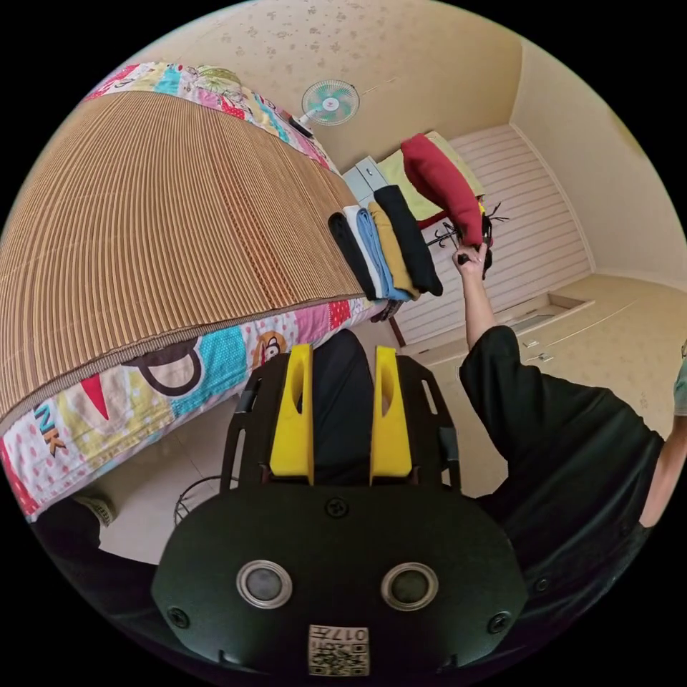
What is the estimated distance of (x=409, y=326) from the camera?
294.9 centimetres

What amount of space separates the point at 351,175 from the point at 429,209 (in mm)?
1102

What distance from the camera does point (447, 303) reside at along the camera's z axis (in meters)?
2.621

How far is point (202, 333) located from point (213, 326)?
1.8cm

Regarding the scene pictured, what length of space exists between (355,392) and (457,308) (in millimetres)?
2757

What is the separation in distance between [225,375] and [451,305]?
9.733ft

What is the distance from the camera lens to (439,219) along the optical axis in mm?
2156

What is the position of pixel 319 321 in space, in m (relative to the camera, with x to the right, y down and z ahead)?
(-0.057, -0.062, 0.421)

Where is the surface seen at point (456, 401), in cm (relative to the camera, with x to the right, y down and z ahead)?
(80.3, 36.4, 131.6)

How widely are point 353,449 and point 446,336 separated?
2755mm

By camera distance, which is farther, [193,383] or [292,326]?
[292,326]

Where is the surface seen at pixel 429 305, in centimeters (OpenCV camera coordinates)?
(119.7, -65.6, 272.2)

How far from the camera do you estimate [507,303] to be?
2274 mm

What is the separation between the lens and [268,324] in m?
0.294

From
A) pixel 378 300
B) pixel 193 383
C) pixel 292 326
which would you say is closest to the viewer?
pixel 193 383

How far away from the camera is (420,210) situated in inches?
81.29

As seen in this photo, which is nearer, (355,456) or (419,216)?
(355,456)

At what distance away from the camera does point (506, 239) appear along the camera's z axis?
6.433 ft

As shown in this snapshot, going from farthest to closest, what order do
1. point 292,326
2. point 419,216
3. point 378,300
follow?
point 419,216 > point 378,300 > point 292,326

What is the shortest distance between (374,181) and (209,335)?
9.241 feet

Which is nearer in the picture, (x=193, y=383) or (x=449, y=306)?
(x=193, y=383)

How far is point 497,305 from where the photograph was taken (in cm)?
234.1

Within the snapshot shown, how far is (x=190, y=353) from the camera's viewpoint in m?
0.185
